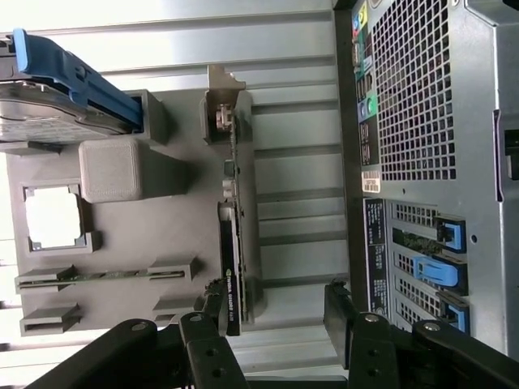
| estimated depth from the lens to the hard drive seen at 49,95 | 14.3 cm |
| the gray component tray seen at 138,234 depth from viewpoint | 28.2 cm |
